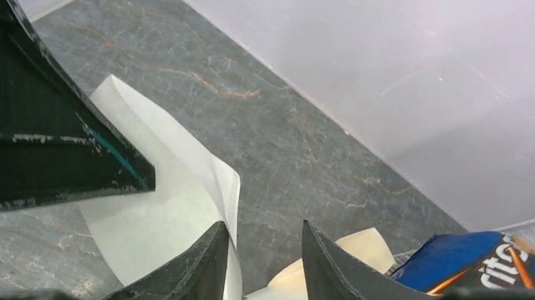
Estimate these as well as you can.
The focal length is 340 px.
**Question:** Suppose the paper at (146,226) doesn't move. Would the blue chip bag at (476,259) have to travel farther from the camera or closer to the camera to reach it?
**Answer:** Closer

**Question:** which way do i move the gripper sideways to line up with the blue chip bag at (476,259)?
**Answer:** Right

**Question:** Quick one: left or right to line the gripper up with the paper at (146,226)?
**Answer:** Left

